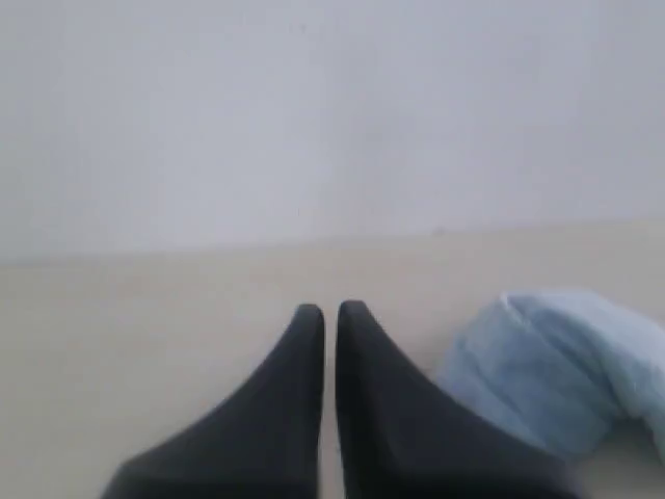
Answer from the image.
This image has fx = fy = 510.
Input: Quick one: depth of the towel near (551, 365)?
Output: It's roughly 44.4 cm from the lens.
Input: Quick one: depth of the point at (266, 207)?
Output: It's roughly 70.7 cm from the lens.
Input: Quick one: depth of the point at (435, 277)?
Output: It's roughly 67.4 cm from the lens.
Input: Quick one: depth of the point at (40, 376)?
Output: It's roughly 48.7 cm from the lens.
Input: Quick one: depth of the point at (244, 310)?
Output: It's roughly 59.4 cm from the lens.
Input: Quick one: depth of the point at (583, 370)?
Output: It's roughly 43.4 cm from the lens.
